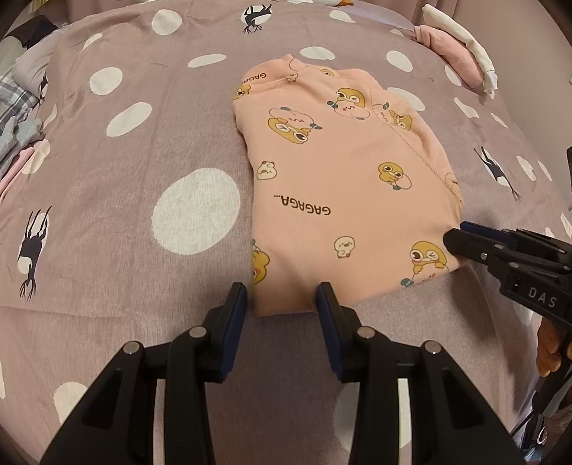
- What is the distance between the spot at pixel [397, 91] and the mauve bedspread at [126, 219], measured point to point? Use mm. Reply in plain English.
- Just about 387 millimeters.
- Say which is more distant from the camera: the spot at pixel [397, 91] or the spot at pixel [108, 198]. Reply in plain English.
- I think the spot at pixel [397, 91].
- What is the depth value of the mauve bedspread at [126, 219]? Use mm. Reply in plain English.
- Estimated at 132 millimeters.
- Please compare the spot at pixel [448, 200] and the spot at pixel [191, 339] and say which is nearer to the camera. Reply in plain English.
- The closer one is the spot at pixel [191, 339].
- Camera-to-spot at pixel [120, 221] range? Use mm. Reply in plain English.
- The camera is 131 millimeters from the spot at pixel [120, 221].
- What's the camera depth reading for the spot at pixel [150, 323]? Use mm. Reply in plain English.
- That's 102 millimeters.
